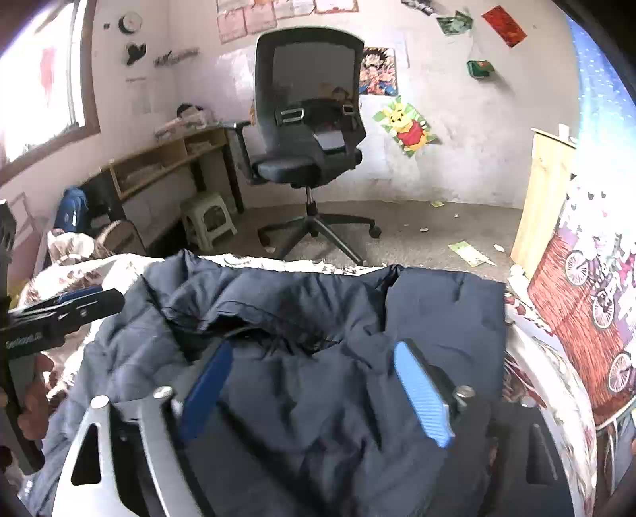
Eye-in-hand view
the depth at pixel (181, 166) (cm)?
Maybe 101.8 cm.
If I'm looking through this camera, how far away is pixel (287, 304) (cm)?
It's 24.0 cm away.
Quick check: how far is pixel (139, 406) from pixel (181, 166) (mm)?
About 1289 mm apart.
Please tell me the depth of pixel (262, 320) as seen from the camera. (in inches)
About 8.9 in.
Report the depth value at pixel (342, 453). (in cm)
The camera is 13.5 cm from pixel (342, 453).
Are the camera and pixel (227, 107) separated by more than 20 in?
Yes.
